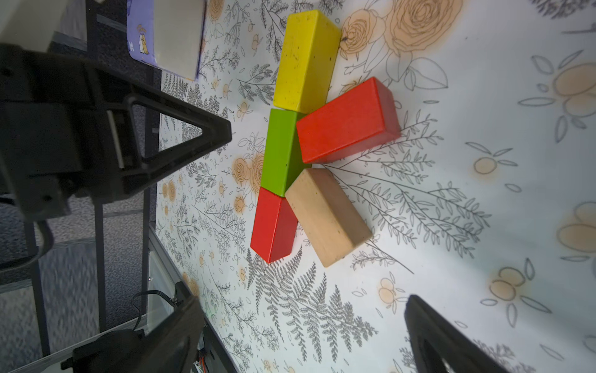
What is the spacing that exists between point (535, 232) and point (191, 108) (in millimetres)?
196

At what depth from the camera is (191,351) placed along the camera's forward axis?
86 millimetres

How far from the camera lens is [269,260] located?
181 millimetres

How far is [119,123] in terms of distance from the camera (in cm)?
10.8

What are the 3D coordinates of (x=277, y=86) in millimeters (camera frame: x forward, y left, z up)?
(160, 18, 73)

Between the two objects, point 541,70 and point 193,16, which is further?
point 193,16

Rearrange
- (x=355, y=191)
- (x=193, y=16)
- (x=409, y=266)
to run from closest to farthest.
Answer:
(x=409, y=266)
(x=355, y=191)
(x=193, y=16)

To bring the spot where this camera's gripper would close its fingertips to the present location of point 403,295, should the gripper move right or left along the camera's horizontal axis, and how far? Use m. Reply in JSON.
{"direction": "right", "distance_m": 0.066}

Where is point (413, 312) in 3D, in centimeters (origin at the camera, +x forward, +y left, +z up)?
(8.8, -4.7, -4.9)

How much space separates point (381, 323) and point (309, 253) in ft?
0.235

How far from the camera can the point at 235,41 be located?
24.2cm

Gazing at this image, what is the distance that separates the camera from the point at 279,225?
0.570 ft

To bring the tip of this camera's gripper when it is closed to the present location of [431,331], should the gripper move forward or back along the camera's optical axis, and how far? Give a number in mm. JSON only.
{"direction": "back", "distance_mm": 20}

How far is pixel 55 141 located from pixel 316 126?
0.417 ft

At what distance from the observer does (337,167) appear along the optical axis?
0.165 meters

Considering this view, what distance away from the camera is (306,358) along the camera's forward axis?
0.196 m

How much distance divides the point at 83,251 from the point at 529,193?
0.684 m

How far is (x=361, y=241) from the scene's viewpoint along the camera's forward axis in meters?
0.133

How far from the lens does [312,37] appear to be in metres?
0.137

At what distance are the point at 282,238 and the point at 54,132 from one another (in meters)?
0.144

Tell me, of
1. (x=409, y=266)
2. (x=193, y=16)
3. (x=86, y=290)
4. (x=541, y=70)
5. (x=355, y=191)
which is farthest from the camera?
(x=86, y=290)

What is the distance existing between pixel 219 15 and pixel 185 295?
407 millimetres

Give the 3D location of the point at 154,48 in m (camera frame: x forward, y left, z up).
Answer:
(0.262, 0.184, 0.163)

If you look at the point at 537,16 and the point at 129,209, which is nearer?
the point at 537,16

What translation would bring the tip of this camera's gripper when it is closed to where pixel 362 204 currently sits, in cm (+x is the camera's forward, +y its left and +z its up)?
(5.7, -4.4, 4.0)

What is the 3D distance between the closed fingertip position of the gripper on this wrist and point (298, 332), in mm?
132

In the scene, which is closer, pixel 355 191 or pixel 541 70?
pixel 541 70
